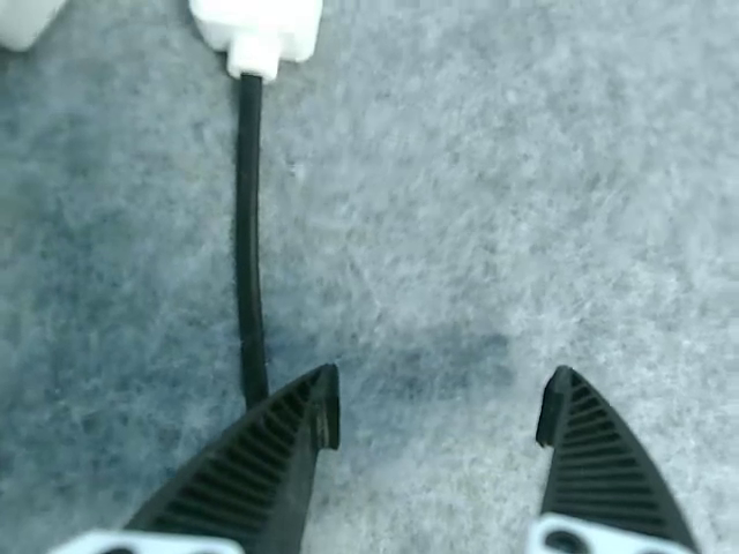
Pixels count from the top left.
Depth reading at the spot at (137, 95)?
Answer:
0.128 m
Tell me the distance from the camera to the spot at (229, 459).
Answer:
0.086 m
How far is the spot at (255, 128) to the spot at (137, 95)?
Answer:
0.030 m
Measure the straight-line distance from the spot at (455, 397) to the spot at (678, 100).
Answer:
0.101 m
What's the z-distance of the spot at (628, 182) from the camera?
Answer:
0.139 m
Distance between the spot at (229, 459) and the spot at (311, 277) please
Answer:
0.054 m
